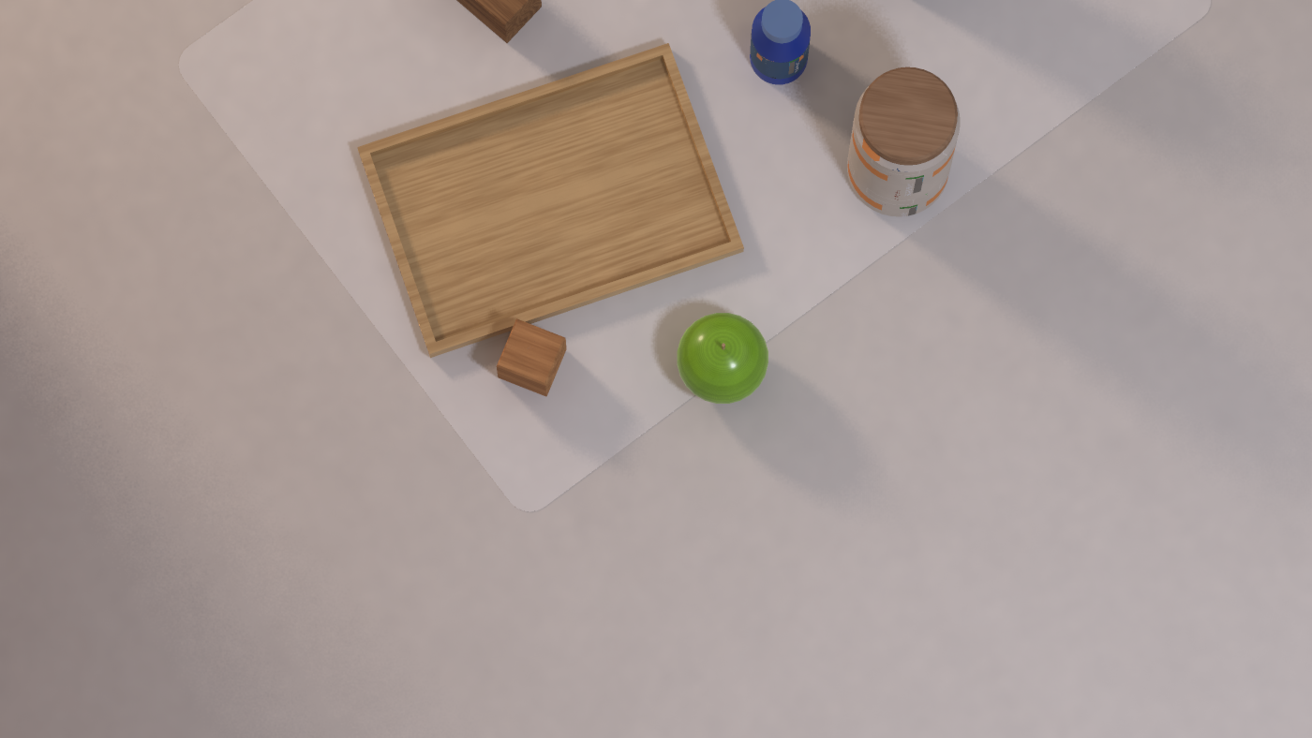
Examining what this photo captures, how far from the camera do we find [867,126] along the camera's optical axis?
10.346 ft

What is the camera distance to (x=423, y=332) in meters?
3.26

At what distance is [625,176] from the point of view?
10.807 feet

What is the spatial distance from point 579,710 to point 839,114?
1.608 feet

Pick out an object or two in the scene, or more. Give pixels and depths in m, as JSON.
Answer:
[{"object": "jar", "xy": [902, 141], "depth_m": 3.151}, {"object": "tray", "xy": [550, 199], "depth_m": 3.290}]

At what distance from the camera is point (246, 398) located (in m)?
3.26

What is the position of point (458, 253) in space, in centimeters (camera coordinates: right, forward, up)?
(-14.7, 328.0, 8.6)

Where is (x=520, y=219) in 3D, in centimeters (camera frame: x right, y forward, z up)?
(-10.1, 328.6, 11.1)

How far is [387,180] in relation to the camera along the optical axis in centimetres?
329.3

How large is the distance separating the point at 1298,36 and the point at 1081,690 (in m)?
0.53

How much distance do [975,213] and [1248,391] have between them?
242 millimetres

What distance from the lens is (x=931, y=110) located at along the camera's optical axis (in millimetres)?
3156

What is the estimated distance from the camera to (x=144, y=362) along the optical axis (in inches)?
128.51

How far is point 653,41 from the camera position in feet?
10.90

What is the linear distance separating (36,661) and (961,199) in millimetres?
763
